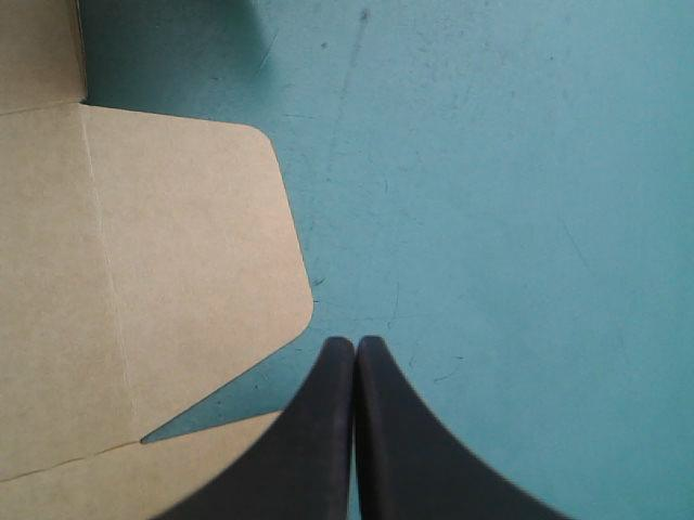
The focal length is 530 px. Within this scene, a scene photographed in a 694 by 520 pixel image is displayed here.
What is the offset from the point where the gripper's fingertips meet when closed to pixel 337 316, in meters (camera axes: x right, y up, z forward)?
(-0.006, -0.013, 0.169)

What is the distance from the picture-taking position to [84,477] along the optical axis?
244 mm

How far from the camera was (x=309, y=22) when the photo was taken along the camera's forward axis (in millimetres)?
348

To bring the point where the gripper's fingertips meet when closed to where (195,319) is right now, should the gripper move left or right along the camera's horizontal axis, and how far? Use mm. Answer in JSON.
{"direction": "left", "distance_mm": 78}

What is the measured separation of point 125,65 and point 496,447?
0.979 feet

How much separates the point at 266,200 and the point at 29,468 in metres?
0.169

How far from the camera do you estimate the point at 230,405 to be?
0.268 metres

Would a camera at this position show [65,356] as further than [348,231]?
No

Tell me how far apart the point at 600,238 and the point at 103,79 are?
1.025ft

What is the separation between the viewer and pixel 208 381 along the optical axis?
0.268 m

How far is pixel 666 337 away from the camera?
1.061ft

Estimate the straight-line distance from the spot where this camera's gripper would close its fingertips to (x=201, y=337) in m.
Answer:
0.169

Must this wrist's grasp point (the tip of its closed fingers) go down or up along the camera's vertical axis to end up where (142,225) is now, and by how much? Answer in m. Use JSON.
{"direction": "up", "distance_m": 0.037}

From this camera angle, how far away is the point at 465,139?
1.120 feet

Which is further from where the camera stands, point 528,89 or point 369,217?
point 528,89

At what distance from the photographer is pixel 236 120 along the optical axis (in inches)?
12.50

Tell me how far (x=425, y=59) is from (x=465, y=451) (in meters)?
0.317

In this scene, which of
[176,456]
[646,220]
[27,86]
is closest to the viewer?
[176,456]

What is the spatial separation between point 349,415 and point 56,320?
21.8 cm

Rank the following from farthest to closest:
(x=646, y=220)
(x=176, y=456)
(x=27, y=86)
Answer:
(x=646, y=220) > (x=27, y=86) > (x=176, y=456)

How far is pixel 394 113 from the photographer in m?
0.338

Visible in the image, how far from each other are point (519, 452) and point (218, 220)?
20.4cm

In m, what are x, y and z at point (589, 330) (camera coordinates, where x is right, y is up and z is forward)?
(0.142, -0.056, 0.316)

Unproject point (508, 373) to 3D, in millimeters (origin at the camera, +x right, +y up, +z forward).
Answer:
(90, -77, 299)

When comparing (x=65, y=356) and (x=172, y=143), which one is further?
(x=172, y=143)

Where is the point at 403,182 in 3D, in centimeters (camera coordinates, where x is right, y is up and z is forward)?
(3.5, 3.2, 32.4)

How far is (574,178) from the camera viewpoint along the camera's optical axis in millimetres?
346
